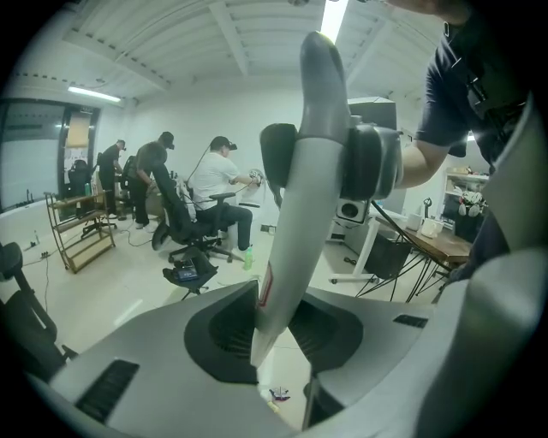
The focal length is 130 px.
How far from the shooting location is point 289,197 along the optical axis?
0.215ft

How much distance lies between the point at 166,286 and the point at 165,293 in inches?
3.55

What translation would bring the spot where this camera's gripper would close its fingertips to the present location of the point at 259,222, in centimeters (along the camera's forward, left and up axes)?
(162.4, 14.4, -5.0)

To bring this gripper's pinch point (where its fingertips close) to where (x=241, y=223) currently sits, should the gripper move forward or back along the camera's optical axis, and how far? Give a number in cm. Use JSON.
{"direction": "forward", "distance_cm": 108.3}

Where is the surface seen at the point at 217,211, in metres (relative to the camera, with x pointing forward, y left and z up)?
(1.059, 0.452, 0.030)

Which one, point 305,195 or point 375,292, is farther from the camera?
point 375,292

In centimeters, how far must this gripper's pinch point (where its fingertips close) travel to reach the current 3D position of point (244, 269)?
125.9

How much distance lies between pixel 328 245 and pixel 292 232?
215.1 cm

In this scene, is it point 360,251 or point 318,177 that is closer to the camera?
point 318,177

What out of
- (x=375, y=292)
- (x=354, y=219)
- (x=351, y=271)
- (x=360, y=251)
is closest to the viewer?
(x=354, y=219)

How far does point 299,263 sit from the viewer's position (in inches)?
2.55

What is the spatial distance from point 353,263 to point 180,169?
3.201 metres

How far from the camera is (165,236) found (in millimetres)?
1169

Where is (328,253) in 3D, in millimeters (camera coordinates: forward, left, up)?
(1697, -827, -546)

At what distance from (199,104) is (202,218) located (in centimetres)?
222.7

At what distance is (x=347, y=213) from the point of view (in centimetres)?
12.9

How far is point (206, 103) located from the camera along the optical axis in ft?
5.671

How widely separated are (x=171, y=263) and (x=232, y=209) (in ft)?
2.796

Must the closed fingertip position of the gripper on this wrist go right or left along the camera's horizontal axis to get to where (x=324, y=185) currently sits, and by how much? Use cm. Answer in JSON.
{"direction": "right", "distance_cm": 1.9}

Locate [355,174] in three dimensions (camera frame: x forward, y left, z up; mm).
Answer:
(62, -48, 23)

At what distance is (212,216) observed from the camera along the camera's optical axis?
42.98 inches

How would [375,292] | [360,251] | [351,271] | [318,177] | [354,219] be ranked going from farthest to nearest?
[360,251] > [351,271] > [375,292] > [354,219] > [318,177]

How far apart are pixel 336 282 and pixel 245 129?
2.421m

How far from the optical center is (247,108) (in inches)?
68.09

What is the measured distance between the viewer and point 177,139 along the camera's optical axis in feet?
6.298

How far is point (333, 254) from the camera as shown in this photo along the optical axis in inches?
65.85
